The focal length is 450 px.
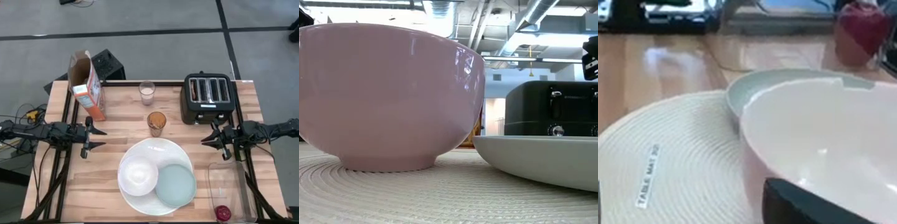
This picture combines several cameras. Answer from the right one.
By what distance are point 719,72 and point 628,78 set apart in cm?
12.9

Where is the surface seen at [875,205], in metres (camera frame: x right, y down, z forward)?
(0.091, 0.070, 0.358)

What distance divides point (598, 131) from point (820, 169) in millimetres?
222

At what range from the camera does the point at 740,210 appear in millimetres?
362

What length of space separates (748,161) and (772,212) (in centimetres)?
17.0

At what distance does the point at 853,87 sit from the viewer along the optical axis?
0.383m

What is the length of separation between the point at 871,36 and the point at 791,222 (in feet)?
2.067

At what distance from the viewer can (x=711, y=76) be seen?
24.03 inches

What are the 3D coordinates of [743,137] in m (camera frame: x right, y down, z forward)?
(-0.004, 0.016, 0.274)

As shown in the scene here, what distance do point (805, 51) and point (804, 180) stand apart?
0.404 m

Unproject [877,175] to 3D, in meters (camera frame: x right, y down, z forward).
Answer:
(0.098, 0.050, 0.383)

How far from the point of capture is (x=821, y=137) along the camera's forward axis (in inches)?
14.65

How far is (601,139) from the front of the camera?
16.80 inches

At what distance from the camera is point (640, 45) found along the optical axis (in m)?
0.690

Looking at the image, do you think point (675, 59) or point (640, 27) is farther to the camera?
point (640, 27)

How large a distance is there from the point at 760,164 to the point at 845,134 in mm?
141

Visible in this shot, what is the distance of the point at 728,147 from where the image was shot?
17.66 inches

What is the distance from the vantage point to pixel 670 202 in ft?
1.171

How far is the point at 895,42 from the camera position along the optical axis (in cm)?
88.5
